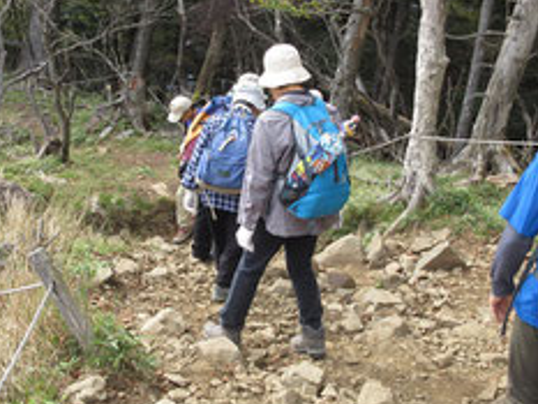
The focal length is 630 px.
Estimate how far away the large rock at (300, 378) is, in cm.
360.0
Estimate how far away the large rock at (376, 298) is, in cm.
470.3
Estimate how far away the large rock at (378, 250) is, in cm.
556.6
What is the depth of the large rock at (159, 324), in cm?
418.0
